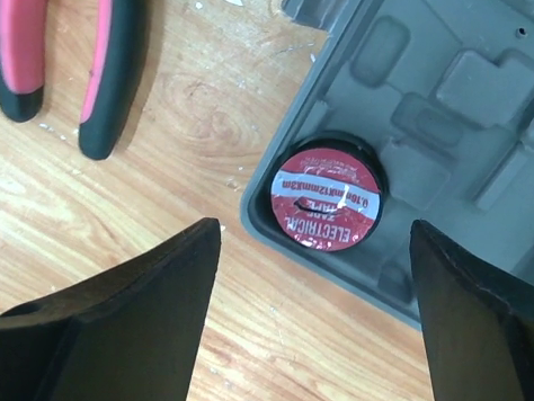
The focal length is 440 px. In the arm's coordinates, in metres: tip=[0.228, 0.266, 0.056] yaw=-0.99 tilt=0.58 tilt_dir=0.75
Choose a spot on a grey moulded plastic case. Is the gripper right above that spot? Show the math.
Grey moulded plastic case: pixel (509, 53)
Going straight down, the gripper lands at: (321, 209)
Error right in the image ≈ 0.064 m
Error up in the image ≈ 0.058 m
Image right, in the arm's axes = (cos(yaw), sin(yaw)) = (cos(-0.99), sin(-0.99)) = (0.549, -0.836)
Image up, in the arm's axes = (-sin(yaw), cos(yaw)) = (0.836, 0.549)
Move = error right * image right + error up * image up = 0.064 * (0.549, -0.836) + 0.058 * (0.836, 0.549) = (0.084, -0.022) m
Target = tip + move = (0.228, 0.266) + (0.084, -0.022) = (0.312, 0.244) m
Length of the move = sqrt(0.084^2 + (-0.022)^2) = 0.087 m
Lined up (within 0.02 m)? 0.087 >= 0.02, so no
